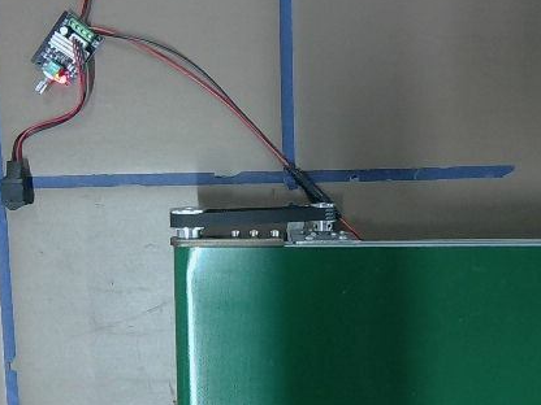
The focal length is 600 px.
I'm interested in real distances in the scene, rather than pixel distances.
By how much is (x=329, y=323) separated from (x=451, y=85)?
22.0cm

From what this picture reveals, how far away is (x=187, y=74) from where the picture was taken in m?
0.491

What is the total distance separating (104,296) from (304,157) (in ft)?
0.673

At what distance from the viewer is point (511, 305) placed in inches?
17.12

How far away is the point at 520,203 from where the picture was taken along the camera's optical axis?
50.2 centimetres

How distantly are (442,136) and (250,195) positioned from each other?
166 mm

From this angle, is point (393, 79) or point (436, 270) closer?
point (436, 270)

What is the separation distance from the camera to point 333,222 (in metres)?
0.462

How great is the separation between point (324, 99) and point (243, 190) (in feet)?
0.327

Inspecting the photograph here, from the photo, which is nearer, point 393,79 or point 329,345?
point 329,345

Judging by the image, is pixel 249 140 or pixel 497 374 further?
pixel 249 140

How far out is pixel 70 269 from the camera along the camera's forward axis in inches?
19.95

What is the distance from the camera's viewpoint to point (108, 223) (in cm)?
50.3

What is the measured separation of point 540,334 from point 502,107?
18.4cm

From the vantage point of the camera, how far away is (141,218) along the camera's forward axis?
0.503 m

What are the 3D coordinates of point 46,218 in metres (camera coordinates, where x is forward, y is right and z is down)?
(0.502, -0.186, 0.014)

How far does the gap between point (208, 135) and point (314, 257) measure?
14.1 centimetres

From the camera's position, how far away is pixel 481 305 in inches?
17.11

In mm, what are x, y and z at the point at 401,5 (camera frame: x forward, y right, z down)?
(487, 105, -158)

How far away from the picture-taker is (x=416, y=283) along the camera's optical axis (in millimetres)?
433

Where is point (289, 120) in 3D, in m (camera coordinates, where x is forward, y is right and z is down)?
(0.495, 0.015, -0.068)
